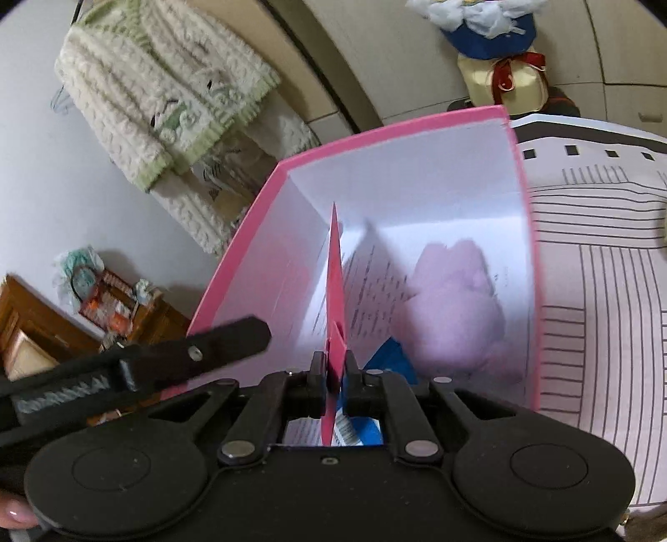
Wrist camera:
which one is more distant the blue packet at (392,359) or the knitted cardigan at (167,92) the knitted cardigan
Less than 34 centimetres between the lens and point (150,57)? no
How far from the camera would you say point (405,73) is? about 67.4 centimetres
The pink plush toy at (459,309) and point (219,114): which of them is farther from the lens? point (219,114)
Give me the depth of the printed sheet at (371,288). about 27.9 centimetres
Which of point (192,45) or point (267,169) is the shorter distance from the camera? point (192,45)
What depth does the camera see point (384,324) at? about 25.0 centimetres
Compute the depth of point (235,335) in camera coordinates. about 11.5 centimetres
